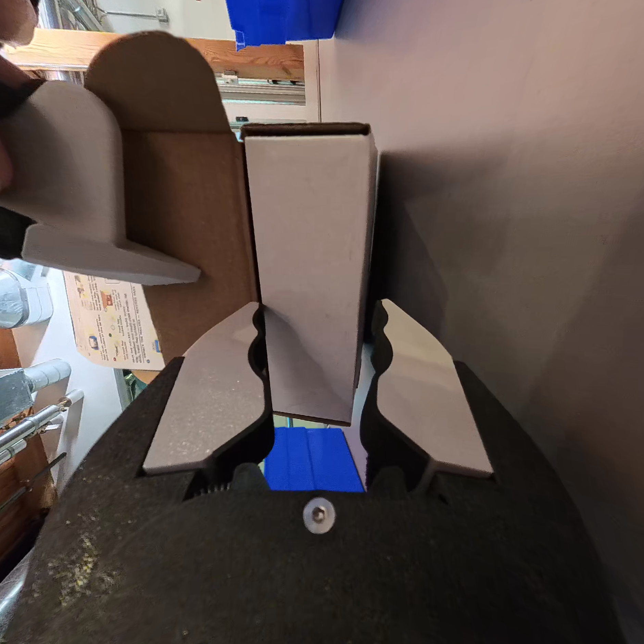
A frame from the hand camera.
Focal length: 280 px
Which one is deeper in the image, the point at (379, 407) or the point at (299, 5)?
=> the point at (299, 5)
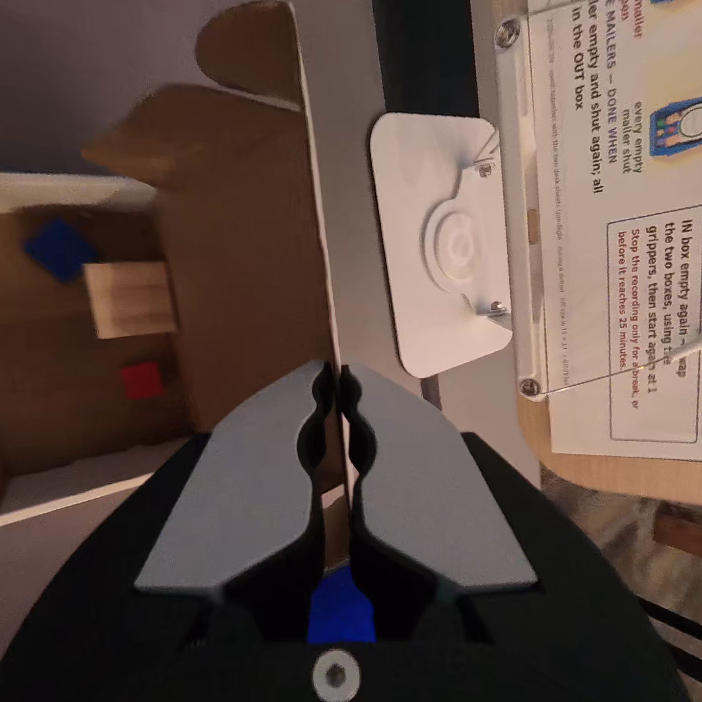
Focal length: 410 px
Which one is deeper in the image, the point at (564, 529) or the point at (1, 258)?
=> the point at (1, 258)
